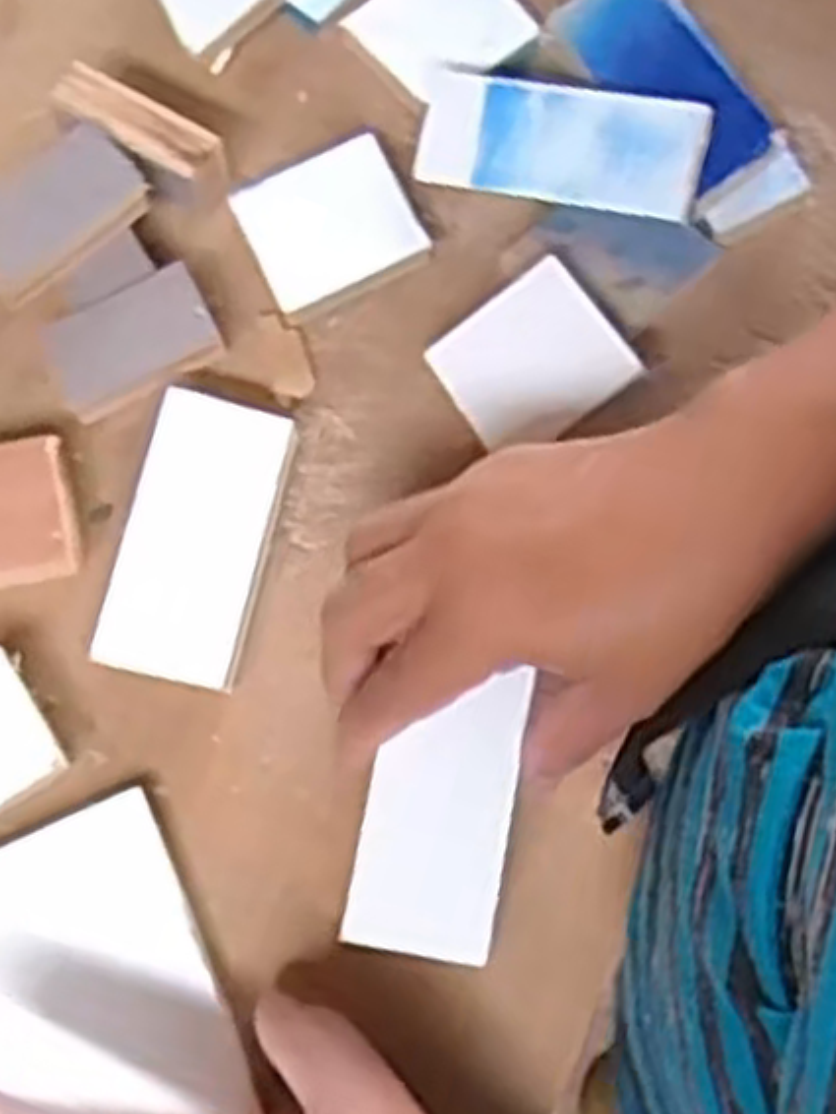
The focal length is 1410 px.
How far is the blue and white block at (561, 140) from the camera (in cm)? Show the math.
Edges: (422, 125), (703, 165)
Real size ≈ 9.5 cm
Size in the image = √((703 − 422)² + (165 − 125)²) = 284 px
Depth = focal length × real size ÷ size in the image = 1410 × 9.5 ÷ 284 = 47.2 cm
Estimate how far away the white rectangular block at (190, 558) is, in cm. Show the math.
Edges: (233, 401), (155, 680)
Real size ≈ 9.4 cm
Size in the image = √((233 − 155)² + (680 − 401)²) = 290 px
Depth = focal length × real size ÷ size in the image = 1410 × 9.4 ÷ 290 = 45.7 cm
